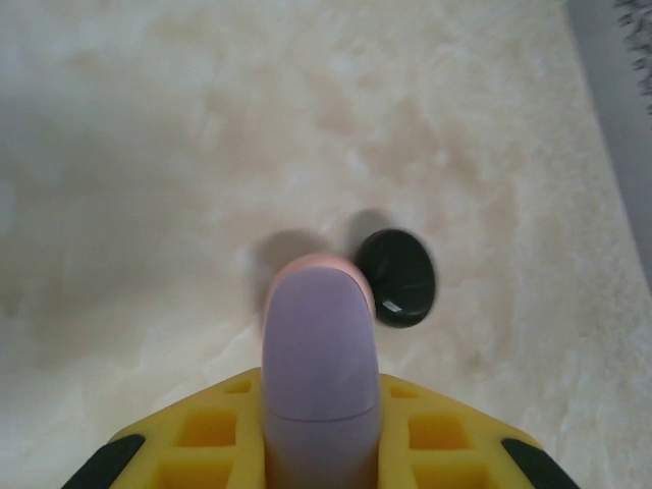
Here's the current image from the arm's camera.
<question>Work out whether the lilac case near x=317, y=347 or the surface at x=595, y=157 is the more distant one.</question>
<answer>The surface at x=595, y=157</answer>
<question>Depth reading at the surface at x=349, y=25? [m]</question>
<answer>0.233 m</answer>
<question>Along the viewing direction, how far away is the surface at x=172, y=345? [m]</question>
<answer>0.140 m</answer>
